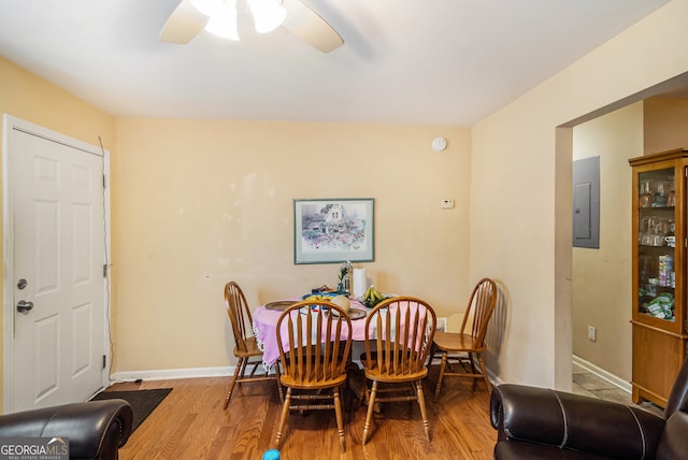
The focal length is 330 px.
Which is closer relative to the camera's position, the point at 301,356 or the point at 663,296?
the point at 301,356

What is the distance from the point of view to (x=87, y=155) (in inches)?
104

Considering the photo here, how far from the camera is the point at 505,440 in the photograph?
139cm

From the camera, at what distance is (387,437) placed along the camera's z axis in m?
2.13

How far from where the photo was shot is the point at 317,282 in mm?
3182

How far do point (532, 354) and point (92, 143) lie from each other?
149 inches

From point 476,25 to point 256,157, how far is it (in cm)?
211

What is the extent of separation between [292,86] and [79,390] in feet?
9.22

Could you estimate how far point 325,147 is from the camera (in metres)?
3.18

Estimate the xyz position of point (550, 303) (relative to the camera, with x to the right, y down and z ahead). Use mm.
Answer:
(1392, 496, 2250)

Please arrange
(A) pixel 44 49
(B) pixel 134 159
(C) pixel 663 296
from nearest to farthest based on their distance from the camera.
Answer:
1. (A) pixel 44 49
2. (C) pixel 663 296
3. (B) pixel 134 159

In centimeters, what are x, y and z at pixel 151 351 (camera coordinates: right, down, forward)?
(-174, 110, 302)

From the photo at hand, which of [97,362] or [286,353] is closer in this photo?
[286,353]

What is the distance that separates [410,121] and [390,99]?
624mm

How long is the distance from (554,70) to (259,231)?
255 cm

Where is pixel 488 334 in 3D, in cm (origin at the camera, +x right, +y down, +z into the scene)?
(131, 95, 303)

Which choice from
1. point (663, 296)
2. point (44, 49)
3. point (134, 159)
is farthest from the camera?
point (134, 159)

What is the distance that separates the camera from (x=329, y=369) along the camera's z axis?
2.11 meters

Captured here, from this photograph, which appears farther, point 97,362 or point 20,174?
point 97,362

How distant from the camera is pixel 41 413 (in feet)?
4.40

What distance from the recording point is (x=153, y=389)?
2.83 metres

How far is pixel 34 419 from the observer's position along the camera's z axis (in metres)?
1.31

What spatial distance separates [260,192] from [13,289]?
178 cm
